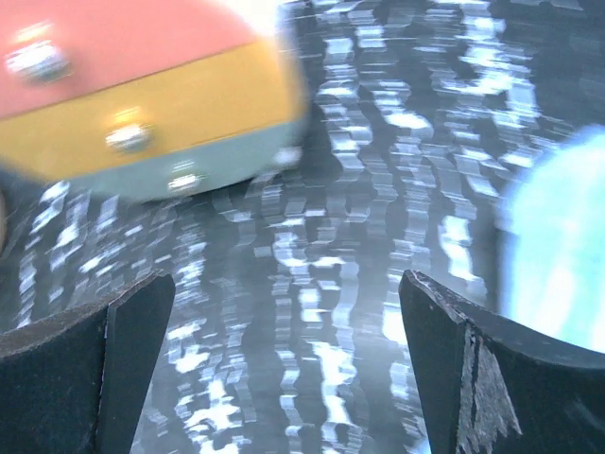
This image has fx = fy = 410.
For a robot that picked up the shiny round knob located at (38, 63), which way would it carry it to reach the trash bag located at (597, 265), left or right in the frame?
right
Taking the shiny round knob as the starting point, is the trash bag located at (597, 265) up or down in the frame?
down
